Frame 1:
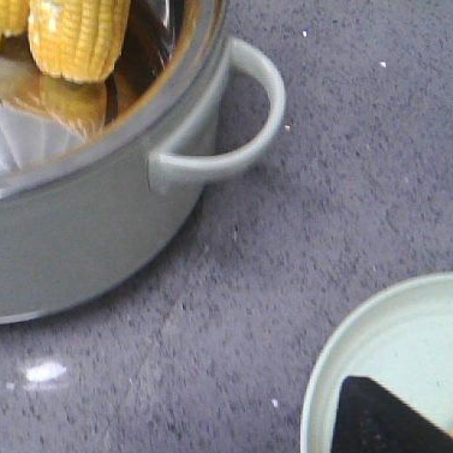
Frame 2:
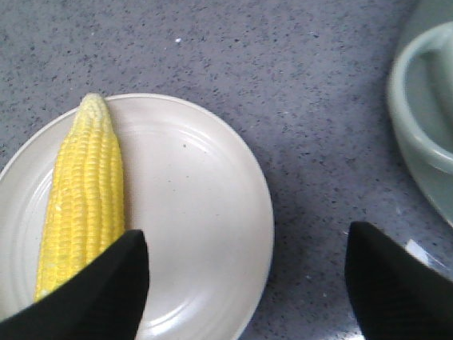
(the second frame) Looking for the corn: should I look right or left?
Left

